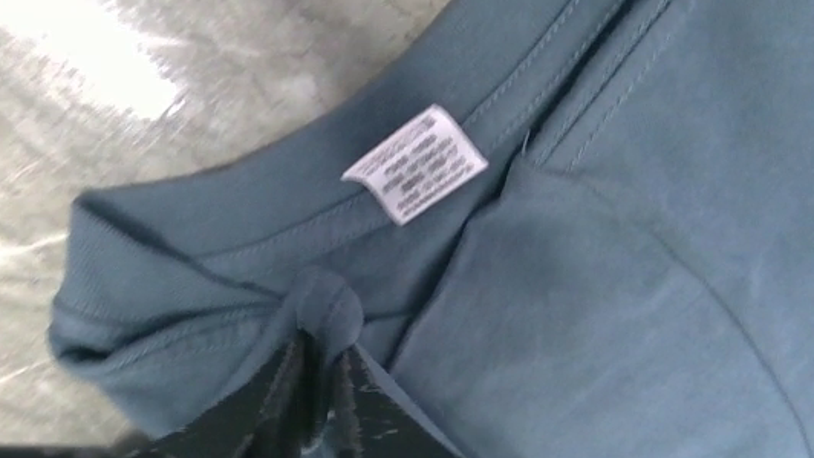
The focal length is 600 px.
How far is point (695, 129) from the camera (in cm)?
14.9
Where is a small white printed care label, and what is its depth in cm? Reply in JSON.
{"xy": [416, 164], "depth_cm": 14.6}
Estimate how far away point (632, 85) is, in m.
0.140
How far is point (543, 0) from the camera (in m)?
0.133
